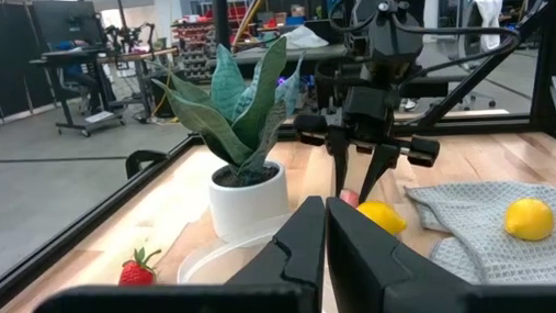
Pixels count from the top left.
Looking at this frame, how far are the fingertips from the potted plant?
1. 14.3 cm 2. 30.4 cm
2
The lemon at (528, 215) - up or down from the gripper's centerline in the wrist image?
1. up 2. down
2
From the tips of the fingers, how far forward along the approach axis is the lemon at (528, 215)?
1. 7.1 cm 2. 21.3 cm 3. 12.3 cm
2
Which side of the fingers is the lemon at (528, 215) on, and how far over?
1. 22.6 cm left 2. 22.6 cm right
2
